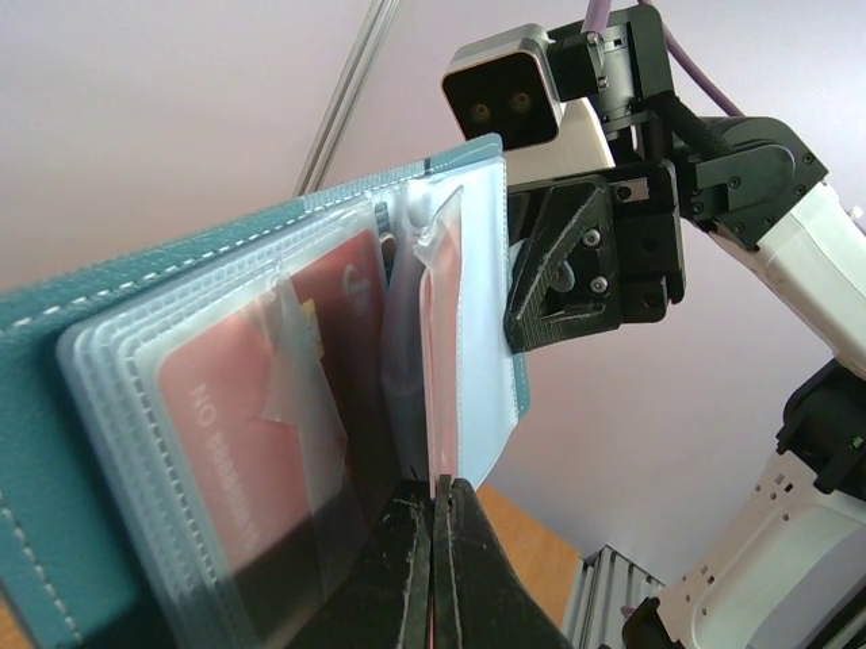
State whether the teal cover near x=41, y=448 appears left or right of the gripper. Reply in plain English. The side of the gripper that the teal cover near x=41, y=448 is on is the left.
